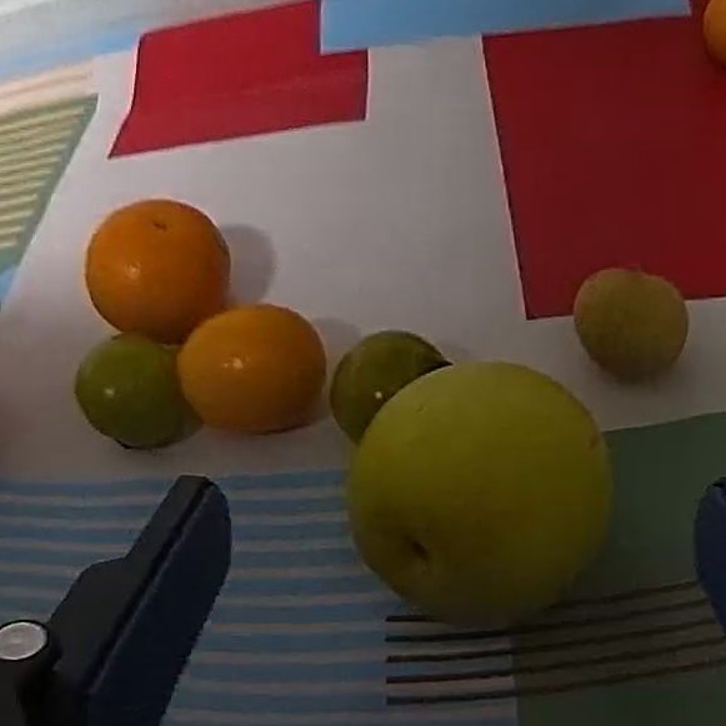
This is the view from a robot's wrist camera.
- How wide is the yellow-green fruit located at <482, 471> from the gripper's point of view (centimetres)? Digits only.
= 5
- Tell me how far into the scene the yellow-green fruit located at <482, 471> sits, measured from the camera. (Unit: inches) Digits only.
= 5
